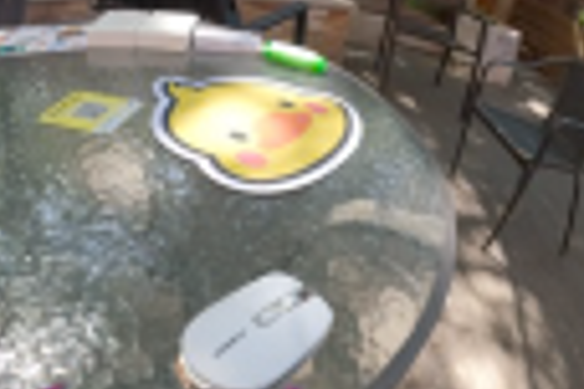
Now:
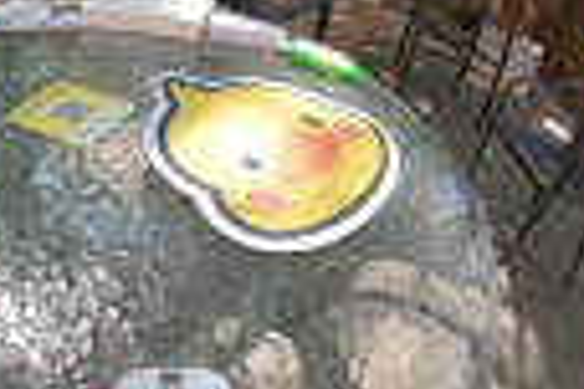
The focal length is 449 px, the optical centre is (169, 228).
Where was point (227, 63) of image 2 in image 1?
[214, 67]
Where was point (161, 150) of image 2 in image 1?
[166, 132]
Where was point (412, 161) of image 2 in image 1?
[374, 127]
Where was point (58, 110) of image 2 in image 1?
[80, 110]
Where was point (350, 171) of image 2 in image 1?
[320, 135]
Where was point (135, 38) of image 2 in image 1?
[133, 53]
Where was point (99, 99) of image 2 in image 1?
[112, 101]
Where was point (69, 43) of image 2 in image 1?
[77, 61]
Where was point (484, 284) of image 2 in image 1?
[441, 212]
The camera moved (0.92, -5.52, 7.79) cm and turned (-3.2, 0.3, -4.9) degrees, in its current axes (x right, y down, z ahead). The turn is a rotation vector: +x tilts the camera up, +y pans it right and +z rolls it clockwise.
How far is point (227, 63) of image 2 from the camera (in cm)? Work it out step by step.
Same point in image 1: (214, 67)
Lens distortion: too large to triangulate
Estimated depth ≈ 47.7 cm
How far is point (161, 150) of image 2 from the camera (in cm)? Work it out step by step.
Same point in image 1: (166, 132)
Lens distortion: small
Without the rotation = (166, 132) rotated by (3.2, -0.3, 4.9) degrees = (173, 105)
Parallax in y = 105 − 150 = -45 px
Pixels from centre = 105 − 228 = -123 px
Depth = (focal length × move down − pixels from centre × move ahead) / parallax = (449 × (-5.52) − (-123) × 7.79) / (-45) = (-2478.48 − (-958.17)) / (-45) = -1520.31 / (-45) = 33.8 cm
